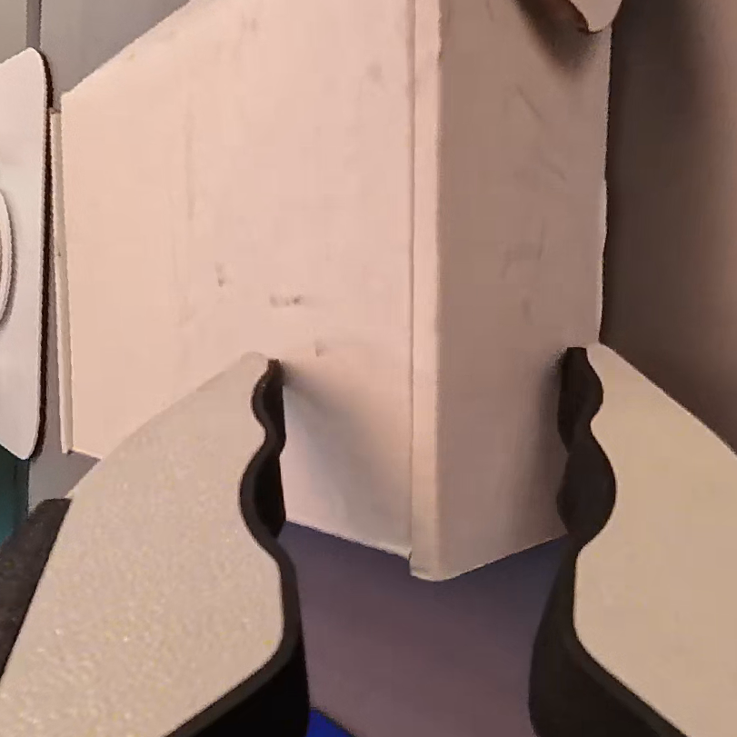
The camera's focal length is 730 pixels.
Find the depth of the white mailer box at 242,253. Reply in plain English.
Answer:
Along the camera's viewing axis, the white mailer box at 242,253 is 0.156 m out.
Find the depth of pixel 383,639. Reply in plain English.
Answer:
Along the camera's viewing axis, pixel 383,639 is 0.204 m out.
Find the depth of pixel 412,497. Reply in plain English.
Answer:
Along the camera's viewing axis, pixel 412,497 is 0.120 m out.
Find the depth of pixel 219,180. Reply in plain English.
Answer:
Along the camera's viewing axis, pixel 219,180 is 0.162 m out.
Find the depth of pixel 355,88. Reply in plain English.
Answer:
Along the camera's viewing axis, pixel 355,88 is 0.129 m out.
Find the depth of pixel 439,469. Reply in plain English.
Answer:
Along the camera's viewing axis, pixel 439,469 is 0.116 m out.
